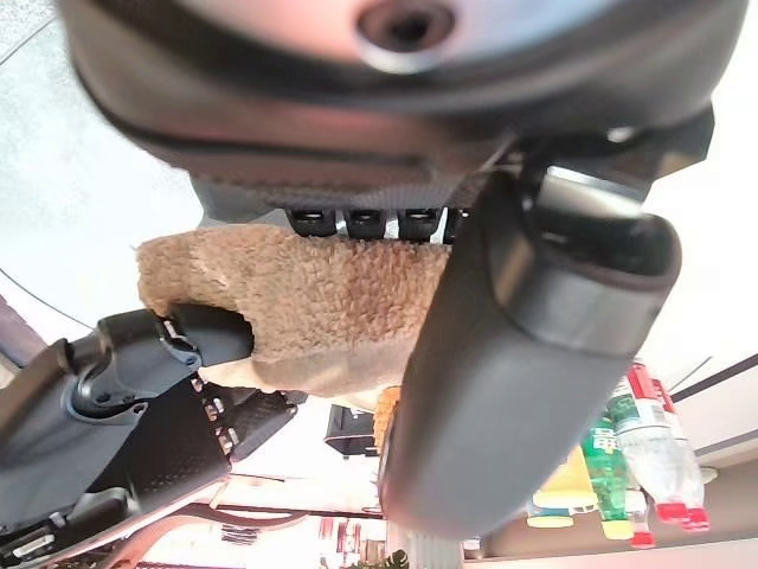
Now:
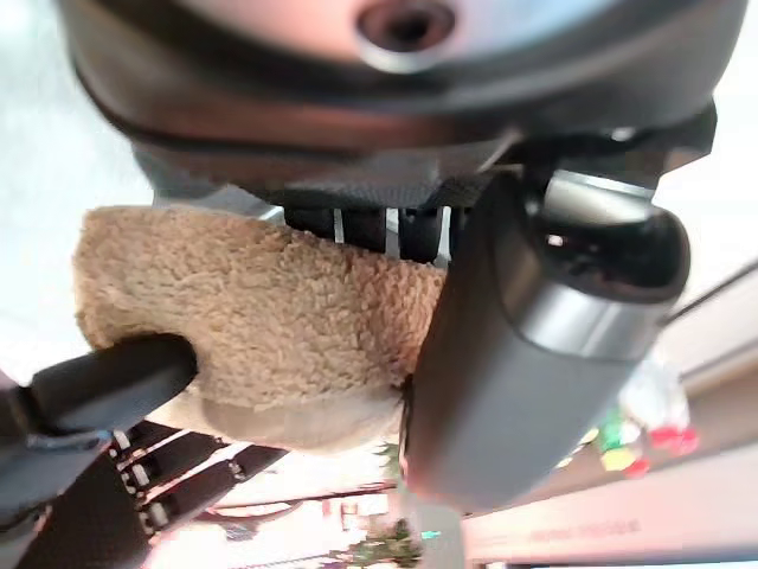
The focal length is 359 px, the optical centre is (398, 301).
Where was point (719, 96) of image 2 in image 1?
[749, 170]
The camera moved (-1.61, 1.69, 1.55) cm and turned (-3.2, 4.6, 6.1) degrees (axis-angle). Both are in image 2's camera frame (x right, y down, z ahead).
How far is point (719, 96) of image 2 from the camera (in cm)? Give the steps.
In image 1: (749, 170)
Lens distortion: small
Corrected for the turn = (749, 170) rotated by (3.2, -4.6, -6.1) degrees = (688, 123)
Disparity in x = 688 - 719 = -31 px
Pixels from centre = 688 - 398 = 290 px
Depth = (focal length * move right - pixels from centre * move ahead) / disparity = (359 * (-1.61) - 290 * 1.55) / (-31) = (-577.99 - 449.5) / (-31) = -1027.49 / (-31) = 33.1 cm
